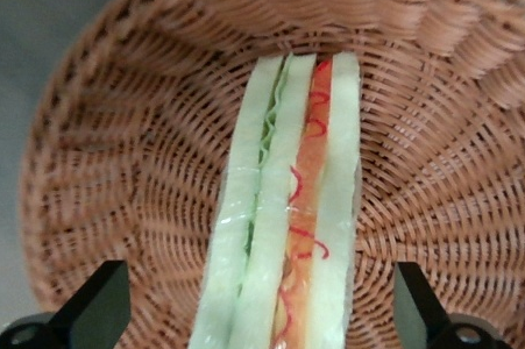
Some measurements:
(1) Can you tell me the distance from the gripper's fingers to the sandwich at (285, 234)?
Solution: 0.6 inches
